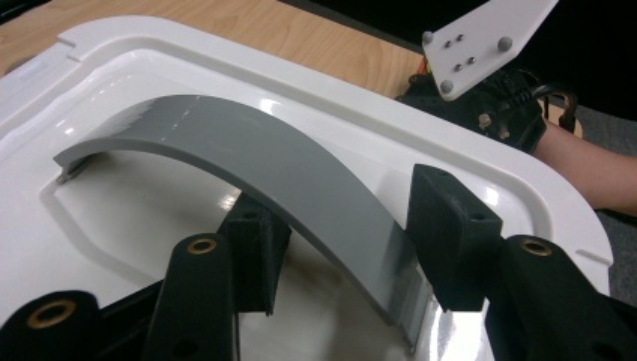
[request] Compare the depth of point (472, 101) and point (205, 39); which is closer to the camera? Tell me briefly.
[reply] Of point (205, 39) and point (472, 101), the one nearer the lens is point (205, 39).
[request] Tell me the depth offset from point (77, 57) to point (104, 14). Tell me briefly.
[reply] Behind point (77, 57), at a greater camera distance, sits point (104, 14), by 23.3 cm.
[request] What's the as-the-crow-flies distance from point (277, 101) to point (205, 39)? Tell me briefly.
[reply] A string stretched from point (277, 101) to point (205, 39) would measure 5.0 cm.
[request] how far point (164, 54) from point (77, 57)
Tell me briefly.
[reply] Point (77, 57) lies at a distance from point (164, 54) of about 3.7 cm.
